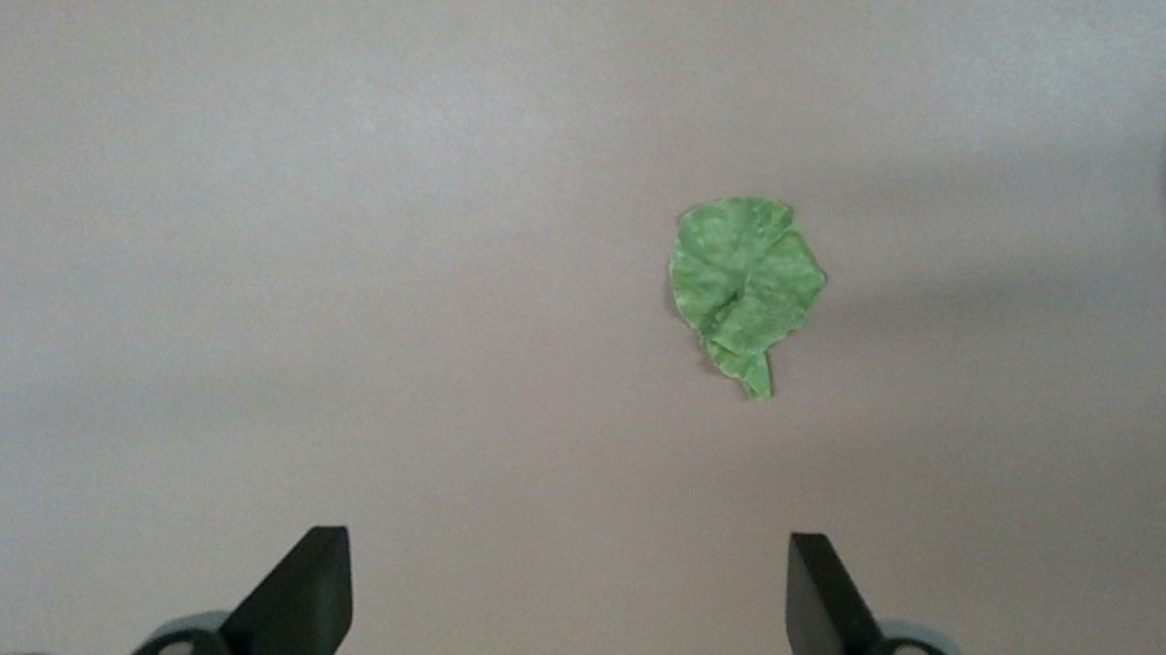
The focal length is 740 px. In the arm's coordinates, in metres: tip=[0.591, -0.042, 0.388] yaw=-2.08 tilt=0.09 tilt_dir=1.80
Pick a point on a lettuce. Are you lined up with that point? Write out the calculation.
Lettuce: pixel (745, 282)
Going straight down, the gripper lands at: (639, 296)
Offset right in the image ≈ 0.077 m
Offset up in the image ≈ 0.011 m
Image right, in the arm's axes = (cos(yaw), sin(yaw)) = (cos(-2.08), sin(-2.08)) = (-0.487, -0.873)
Image up, in the arm's axes = (-sin(yaw), cos(yaw)) = (0.873, -0.487)
Move = offset right * image right + offset up * image up = 0.077 * (-0.487, -0.873) + 0.011 * (0.873, -0.487) = (-0.028, -0.073) m
New position = tip + move = (0.591, -0.042) + (-0.028, -0.073) = (0.563, -0.115) m
Distance to move = sqrt((-0.028)^2 + (-0.073)^2) = 0.078 m
Lined up (within 0.02 m)? 0.078 >= 0.02, so no
